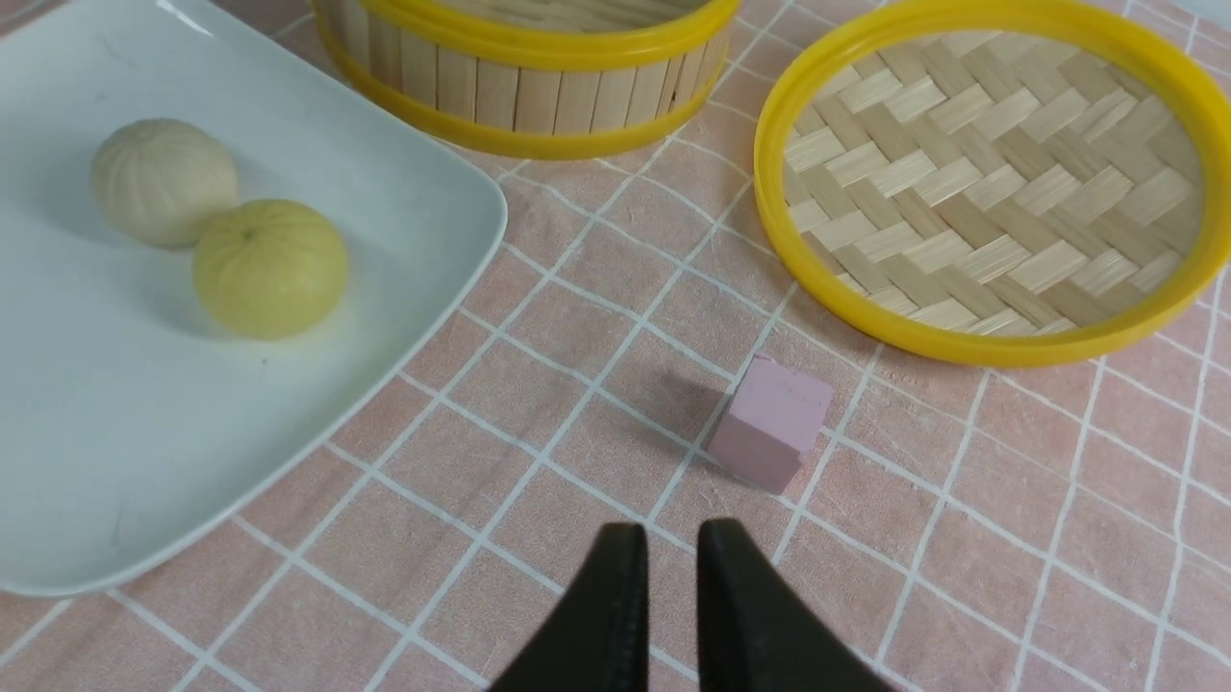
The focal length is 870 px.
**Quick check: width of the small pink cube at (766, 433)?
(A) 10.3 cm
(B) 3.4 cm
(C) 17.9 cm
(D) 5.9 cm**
(B) 3.4 cm

